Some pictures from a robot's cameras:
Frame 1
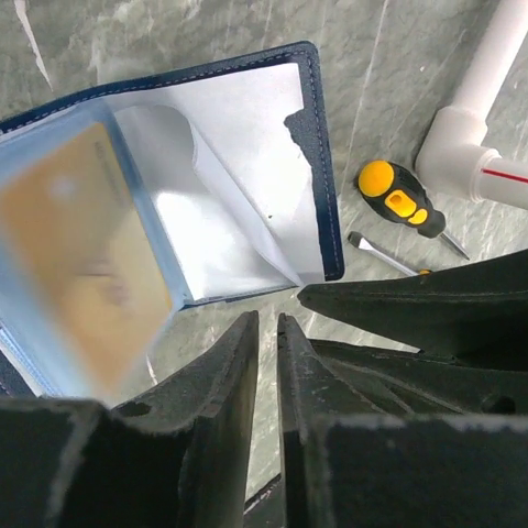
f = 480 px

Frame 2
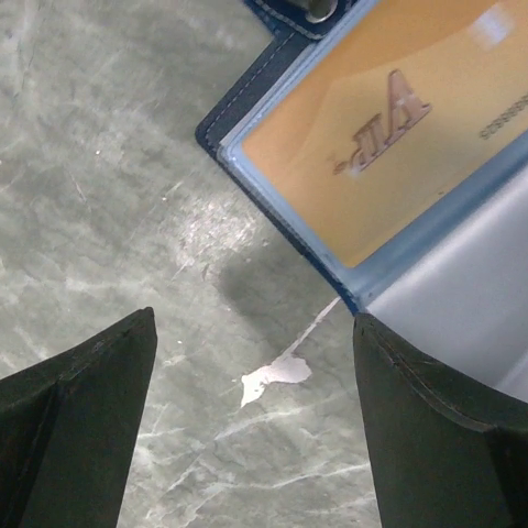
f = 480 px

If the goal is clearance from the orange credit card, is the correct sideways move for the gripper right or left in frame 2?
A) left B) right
A)
